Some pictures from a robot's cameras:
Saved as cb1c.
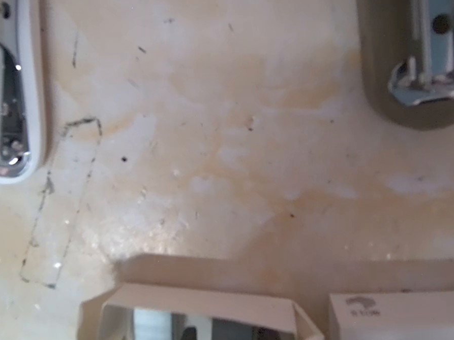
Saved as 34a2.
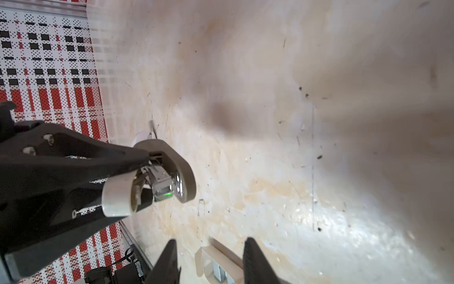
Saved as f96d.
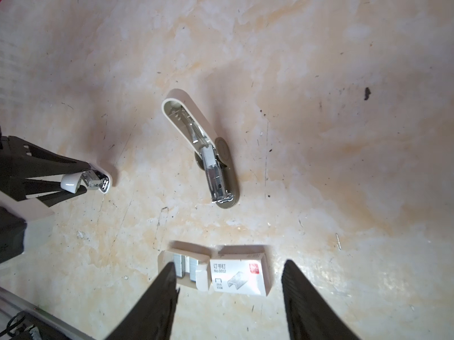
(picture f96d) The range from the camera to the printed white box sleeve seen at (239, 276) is 18.0 cm.
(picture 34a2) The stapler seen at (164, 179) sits 13.4 cm from the camera.
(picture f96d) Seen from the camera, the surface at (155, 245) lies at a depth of 25.1 cm.
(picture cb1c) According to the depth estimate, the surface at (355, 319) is 9.0 cm from the camera.
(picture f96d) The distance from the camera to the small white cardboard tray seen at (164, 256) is 22.4 cm.
